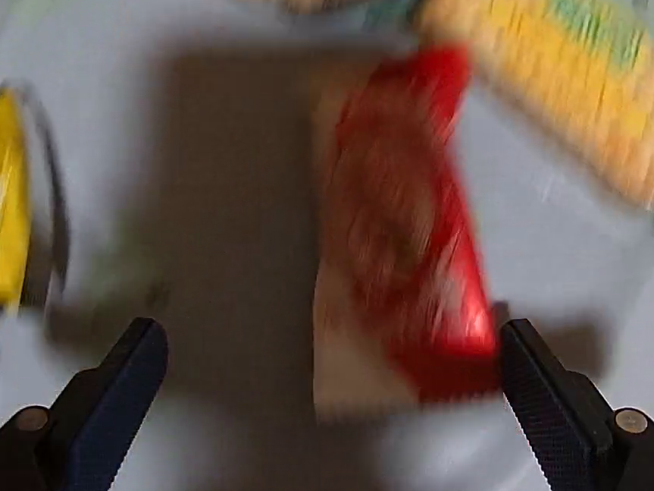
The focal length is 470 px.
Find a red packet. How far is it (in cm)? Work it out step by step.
Pixel: (402, 325)
Endpoints: (320, 239), (471, 224)
Apparent span = sqrt((471 - 320)^2 + (239 - 224)^2) = 152 px
Actual span ≈ 3.6 cm
Distance = focal length * actual span / apparent span = 470 * 3.6 / 152 = 11.1 cm
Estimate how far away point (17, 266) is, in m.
0.107
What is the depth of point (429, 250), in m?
0.103
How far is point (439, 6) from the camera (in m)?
0.121
